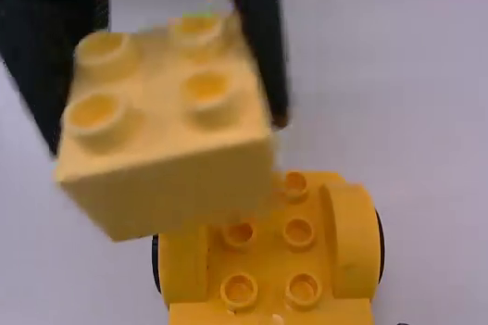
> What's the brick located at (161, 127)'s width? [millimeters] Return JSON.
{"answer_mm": 31}
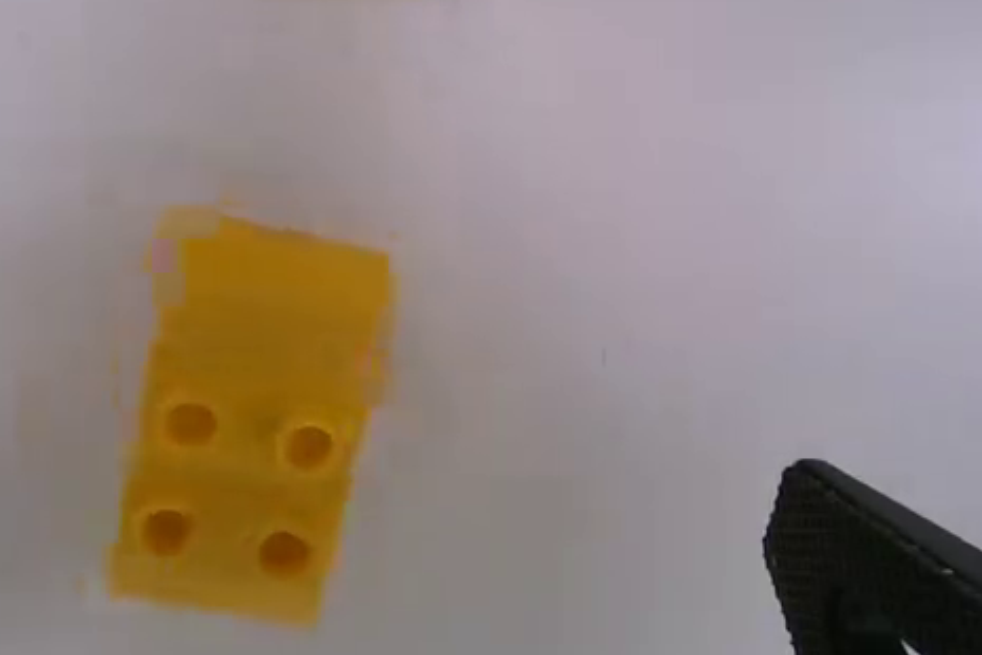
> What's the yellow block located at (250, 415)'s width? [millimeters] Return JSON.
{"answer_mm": 30}
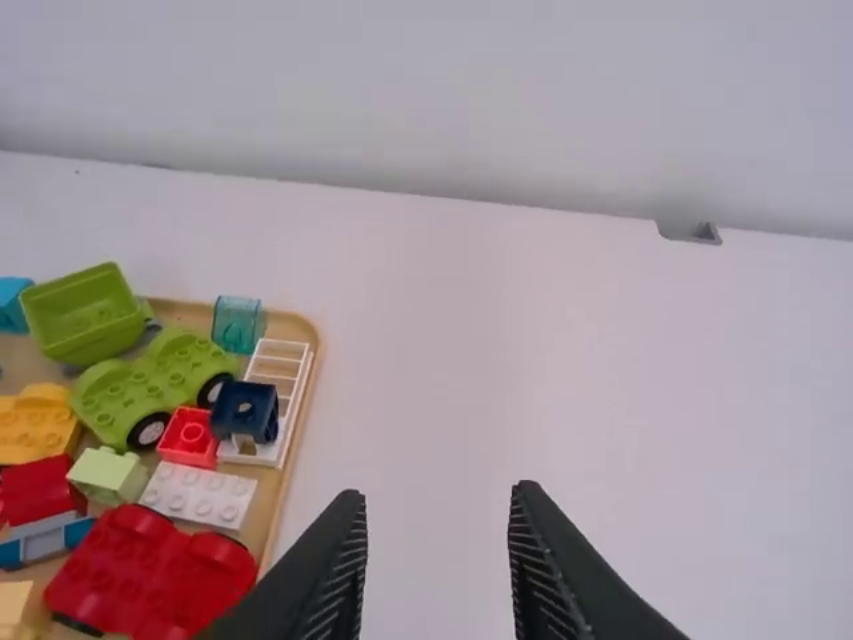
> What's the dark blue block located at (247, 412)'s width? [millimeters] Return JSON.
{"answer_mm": 38}
